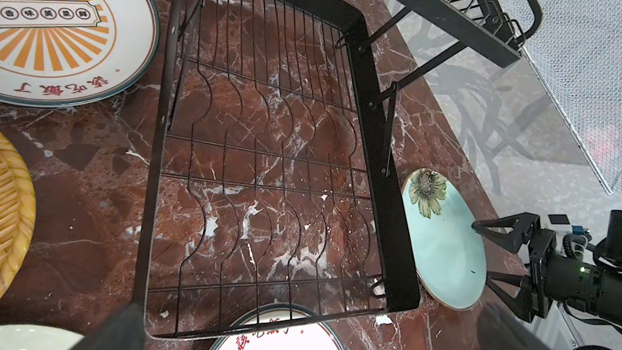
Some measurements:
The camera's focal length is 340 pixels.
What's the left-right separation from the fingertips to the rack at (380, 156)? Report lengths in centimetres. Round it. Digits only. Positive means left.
-10

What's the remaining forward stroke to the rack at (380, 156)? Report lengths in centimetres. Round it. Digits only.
33

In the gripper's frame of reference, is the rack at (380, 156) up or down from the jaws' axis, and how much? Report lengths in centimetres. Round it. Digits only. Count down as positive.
15

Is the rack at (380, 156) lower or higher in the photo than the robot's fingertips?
higher

